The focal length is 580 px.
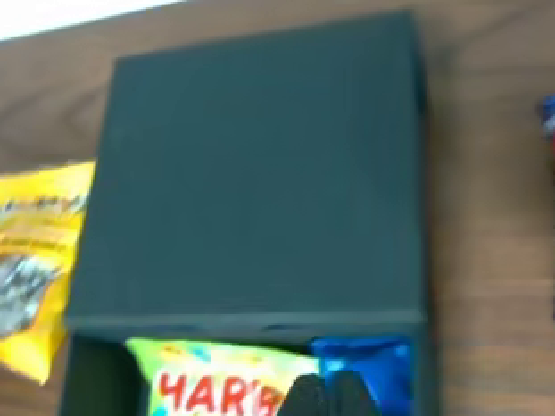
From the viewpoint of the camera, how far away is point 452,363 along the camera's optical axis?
32.8 centimetres

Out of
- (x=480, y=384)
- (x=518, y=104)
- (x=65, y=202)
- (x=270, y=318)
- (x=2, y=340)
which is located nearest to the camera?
(x=270, y=318)

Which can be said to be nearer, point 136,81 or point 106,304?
point 106,304

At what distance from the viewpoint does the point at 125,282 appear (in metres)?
0.328

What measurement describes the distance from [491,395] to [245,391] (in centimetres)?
13.9

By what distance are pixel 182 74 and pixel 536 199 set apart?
23.3 centimetres

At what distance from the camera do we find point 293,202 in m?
0.309

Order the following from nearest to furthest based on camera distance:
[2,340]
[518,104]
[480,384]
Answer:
[480,384]
[518,104]
[2,340]

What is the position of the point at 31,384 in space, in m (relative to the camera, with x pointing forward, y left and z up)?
(0.426, 0.174, -0.126)

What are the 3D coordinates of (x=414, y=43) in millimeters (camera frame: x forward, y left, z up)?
(322, -78, 93)

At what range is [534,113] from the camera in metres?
0.361

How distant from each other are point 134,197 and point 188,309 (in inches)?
3.19

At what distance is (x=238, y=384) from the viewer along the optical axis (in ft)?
1.103

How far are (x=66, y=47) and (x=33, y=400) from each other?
1.004 ft

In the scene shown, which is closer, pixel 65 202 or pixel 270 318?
pixel 270 318

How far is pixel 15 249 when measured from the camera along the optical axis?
42.2cm

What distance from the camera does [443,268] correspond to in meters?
0.348

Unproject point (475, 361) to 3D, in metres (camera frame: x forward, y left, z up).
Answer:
(0.324, -0.114, -0.088)

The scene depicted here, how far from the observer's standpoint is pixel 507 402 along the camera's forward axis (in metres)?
0.310

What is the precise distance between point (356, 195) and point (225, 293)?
84 mm

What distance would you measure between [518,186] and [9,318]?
0.341 metres

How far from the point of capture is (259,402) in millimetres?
328
